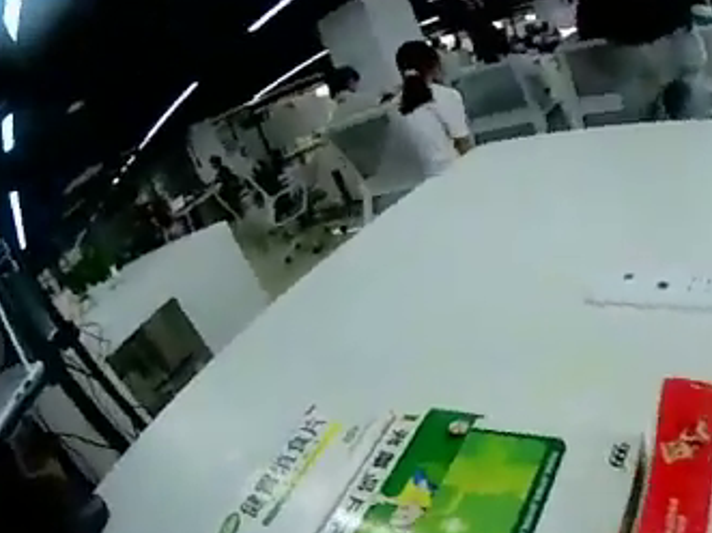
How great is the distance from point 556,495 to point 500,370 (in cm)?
17.2

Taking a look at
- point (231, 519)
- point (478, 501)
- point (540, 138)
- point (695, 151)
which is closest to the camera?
point (478, 501)

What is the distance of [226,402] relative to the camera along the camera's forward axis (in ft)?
1.533

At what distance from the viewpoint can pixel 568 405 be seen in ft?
0.804

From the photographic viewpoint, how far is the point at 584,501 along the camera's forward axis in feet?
0.416

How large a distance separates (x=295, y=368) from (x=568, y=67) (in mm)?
2060

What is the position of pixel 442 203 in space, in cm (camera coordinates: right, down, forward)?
(13.4, -10.3, 71.5)

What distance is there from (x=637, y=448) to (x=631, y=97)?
1931mm

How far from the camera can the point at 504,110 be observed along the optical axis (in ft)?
8.167

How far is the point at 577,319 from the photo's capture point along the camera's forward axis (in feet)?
1.026

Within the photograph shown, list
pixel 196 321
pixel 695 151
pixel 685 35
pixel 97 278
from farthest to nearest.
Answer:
pixel 97 278
pixel 196 321
pixel 685 35
pixel 695 151

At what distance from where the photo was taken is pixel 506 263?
0.440 meters

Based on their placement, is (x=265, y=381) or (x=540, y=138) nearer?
(x=265, y=381)

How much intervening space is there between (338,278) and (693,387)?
0.508 m

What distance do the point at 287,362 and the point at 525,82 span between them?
95.59 inches

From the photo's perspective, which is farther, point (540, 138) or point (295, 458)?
point (540, 138)

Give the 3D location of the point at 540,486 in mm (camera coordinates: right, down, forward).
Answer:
(66, 80, 142)

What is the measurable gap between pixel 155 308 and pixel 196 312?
0.625 ft

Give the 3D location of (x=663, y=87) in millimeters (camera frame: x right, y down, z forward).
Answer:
(1137, -785, 1408)

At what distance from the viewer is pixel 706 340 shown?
22.7cm

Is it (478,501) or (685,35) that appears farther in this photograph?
(685,35)

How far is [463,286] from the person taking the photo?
43.7 cm

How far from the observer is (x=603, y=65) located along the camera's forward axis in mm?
1636
